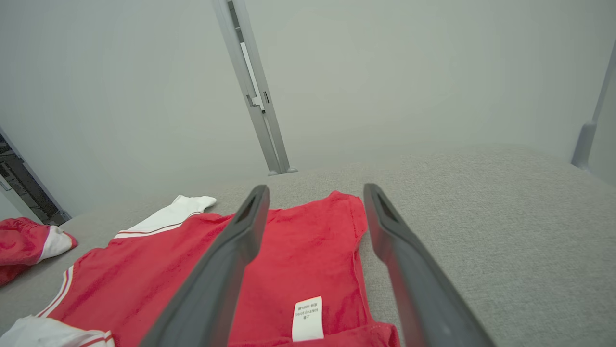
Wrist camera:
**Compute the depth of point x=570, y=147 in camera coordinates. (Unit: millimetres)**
708 millimeters.

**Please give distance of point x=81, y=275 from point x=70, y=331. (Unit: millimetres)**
108 millimeters.

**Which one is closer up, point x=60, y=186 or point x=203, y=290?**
Point x=203, y=290.

